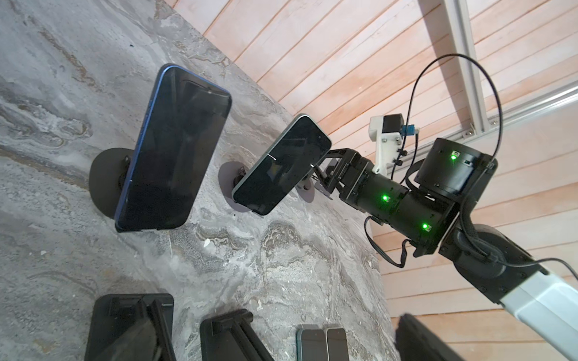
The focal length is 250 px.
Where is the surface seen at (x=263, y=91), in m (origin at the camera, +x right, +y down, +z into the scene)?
(-0.060, -0.188, 0.558)

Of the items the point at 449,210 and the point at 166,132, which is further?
the point at 449,210

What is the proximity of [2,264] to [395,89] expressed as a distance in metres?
0.711

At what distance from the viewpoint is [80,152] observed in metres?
0.232

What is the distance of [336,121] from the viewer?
0.690 meters

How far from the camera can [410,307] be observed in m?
0.715

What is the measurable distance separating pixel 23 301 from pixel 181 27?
0.408 meters

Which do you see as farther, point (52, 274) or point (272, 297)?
point (272, 297)

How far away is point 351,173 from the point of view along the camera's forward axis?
13.56 inches

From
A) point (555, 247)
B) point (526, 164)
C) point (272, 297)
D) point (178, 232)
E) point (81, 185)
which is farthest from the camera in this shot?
point (526, 164)

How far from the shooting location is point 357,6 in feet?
1.545

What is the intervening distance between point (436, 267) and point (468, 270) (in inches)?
19.99

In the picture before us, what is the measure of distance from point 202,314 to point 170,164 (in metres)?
0.167

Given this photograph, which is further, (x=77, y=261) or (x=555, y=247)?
(x=555, y=247)

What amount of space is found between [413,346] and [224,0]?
51.5cm

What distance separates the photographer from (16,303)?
16.6 centimetres

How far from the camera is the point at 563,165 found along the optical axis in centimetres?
63.0

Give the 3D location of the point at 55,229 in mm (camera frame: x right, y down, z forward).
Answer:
(-200, 39, 198)

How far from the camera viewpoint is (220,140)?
393mm

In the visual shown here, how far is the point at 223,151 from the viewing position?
389 mm

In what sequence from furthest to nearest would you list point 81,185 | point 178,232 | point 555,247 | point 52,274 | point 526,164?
1. point 526,164
2. point 555,247
3. point 178,232
4. point 81,185
5. point 52,274

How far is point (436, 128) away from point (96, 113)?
0.822m

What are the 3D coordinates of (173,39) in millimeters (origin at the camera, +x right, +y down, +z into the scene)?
(-187, -212, 391)
